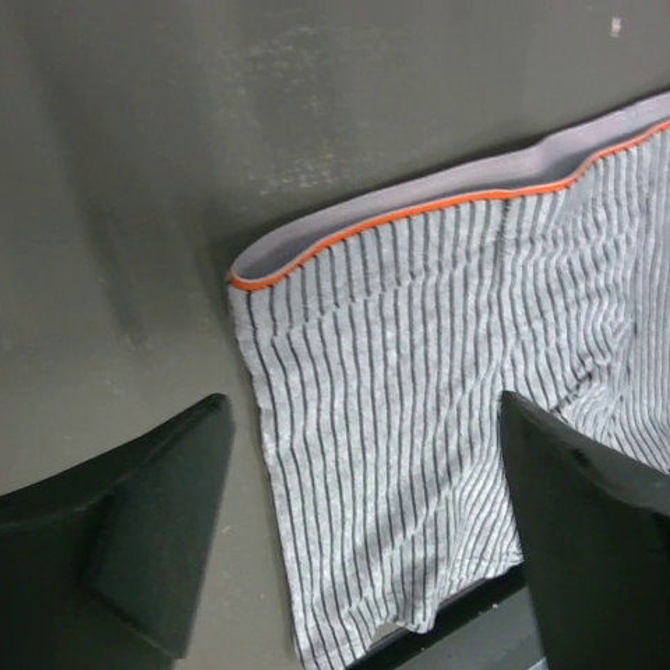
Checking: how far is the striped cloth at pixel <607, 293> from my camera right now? By my estimate, the striped cloth at pixel <607, 293> is 27 cm from the camera.
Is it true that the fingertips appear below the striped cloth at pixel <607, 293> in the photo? Yes.
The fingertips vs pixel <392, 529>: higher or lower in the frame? The fingertips are higher in the frame.
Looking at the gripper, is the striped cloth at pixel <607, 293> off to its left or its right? The lateral correction needed for the striped cloth at pixel <607, 293> is to the right.
